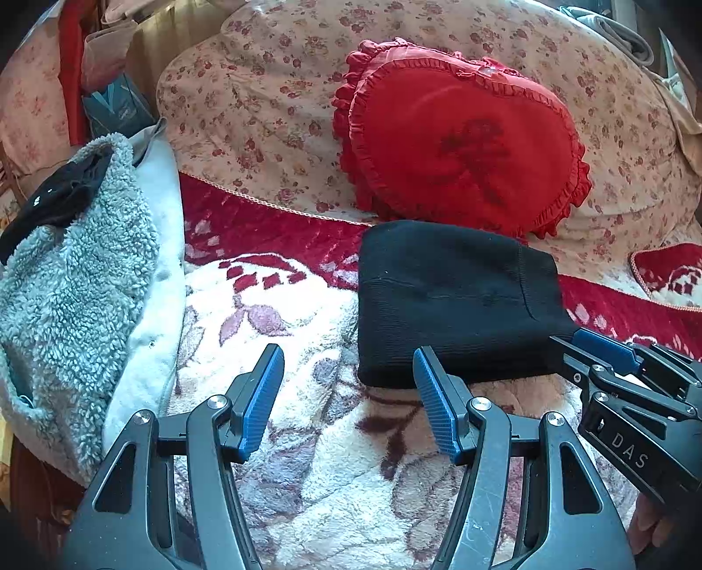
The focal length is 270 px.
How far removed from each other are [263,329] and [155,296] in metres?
0.144

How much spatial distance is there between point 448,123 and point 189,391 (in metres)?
0.423

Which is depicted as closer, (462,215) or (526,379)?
(526,379)

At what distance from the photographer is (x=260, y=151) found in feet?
1.511

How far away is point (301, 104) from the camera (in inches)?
16.76

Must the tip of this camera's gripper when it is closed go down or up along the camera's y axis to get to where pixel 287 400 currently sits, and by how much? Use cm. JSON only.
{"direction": "down", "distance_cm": 5.3}

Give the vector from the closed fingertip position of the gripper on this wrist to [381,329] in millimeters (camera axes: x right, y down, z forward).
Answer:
(23, -7, 46)

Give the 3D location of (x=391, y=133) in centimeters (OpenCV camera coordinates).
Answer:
(5.9, -20.7, 31.8)

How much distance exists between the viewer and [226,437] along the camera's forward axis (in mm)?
65

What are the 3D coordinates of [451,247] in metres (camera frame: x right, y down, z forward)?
(0.093, -0.036, 0.229)

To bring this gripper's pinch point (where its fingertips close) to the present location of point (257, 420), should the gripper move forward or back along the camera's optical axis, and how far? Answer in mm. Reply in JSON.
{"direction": "back", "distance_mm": 51}

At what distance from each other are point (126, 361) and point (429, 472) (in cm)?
29.7

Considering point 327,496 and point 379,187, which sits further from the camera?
point 379,187

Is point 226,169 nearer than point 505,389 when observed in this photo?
No

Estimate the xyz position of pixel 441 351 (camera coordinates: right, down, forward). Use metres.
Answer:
(0.060, 0.042, 0.164)

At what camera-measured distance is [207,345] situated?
9.18 inches

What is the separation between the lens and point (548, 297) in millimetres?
198

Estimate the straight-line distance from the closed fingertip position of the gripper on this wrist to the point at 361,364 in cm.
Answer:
4.3

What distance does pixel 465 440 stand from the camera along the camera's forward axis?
6.5 centimetres

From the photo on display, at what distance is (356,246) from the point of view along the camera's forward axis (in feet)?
1.039

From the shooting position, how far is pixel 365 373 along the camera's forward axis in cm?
16.9

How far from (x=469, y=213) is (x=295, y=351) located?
0.994 ft

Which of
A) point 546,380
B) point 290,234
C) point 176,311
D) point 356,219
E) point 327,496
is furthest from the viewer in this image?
point 356,219

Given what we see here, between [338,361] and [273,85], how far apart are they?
55.3 cm

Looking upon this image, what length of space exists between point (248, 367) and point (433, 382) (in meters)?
0.177

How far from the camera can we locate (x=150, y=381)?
188 millimetres

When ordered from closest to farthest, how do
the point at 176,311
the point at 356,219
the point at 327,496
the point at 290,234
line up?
the point at 327,496, the point at 176,311, the point at 290,234, the point at 356,219
